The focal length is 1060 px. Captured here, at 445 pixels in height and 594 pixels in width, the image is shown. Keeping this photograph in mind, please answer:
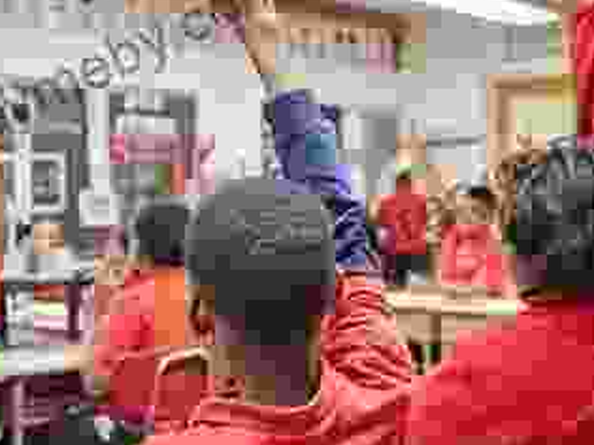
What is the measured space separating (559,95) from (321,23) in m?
1.96

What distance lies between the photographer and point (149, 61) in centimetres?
691

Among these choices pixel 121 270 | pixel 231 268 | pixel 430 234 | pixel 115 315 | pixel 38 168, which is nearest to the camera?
pixel 231 268

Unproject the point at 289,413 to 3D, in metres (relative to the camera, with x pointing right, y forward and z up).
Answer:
(-0.01, 1.12, -0.20)

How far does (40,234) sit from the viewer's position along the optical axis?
19.7ft

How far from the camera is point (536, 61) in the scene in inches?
329

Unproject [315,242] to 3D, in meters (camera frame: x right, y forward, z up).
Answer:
(0.02, 1.17, -0.02)

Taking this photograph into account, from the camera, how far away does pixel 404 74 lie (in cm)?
895

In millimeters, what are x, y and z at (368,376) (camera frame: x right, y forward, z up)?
(97, 1435, -208)

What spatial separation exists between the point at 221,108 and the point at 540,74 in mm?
2666

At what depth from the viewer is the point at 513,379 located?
133 centimetres

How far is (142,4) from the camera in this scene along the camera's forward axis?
271 inches

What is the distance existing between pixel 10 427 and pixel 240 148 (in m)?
4.33

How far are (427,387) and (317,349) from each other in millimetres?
252

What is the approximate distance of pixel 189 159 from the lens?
23.2 ft

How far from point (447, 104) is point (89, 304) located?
5292mm

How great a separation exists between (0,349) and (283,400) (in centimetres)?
287

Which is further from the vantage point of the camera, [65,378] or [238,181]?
[65,378]

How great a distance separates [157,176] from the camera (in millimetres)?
6816

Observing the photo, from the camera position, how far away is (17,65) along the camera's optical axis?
20.3 ft

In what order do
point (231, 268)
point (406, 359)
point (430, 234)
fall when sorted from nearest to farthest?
point (231, 268), point (406, 359), point (430, 234)

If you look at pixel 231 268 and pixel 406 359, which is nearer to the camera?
pixel 231 268

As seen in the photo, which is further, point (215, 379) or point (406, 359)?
point (406, 359)
